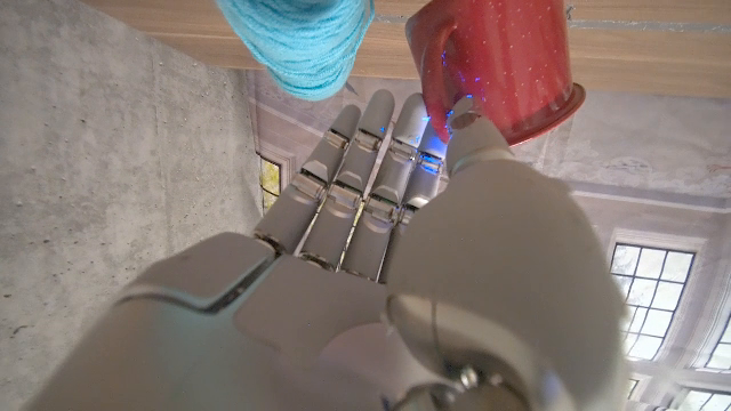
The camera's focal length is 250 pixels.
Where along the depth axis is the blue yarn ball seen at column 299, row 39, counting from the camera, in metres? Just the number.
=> 0.167
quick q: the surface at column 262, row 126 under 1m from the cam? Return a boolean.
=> true
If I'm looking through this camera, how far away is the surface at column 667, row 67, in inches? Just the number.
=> 14.9
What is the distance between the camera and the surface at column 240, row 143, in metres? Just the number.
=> 0.714
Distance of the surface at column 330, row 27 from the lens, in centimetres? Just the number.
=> 16.9
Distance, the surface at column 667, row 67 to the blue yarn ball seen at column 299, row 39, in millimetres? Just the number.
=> 543
